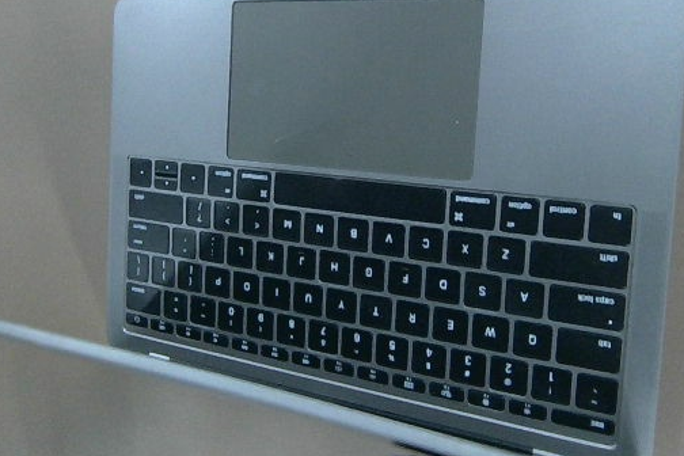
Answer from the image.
Query: Looking at the picture, what's the actual width of the keyboard @ (475,303)? Measure in inches. Format: JSON
Result: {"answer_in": 4.2}
Query: Depth reading at the keyboard @ (475,303)? Measure in inches. Format: JSON
Result: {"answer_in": 11.6}
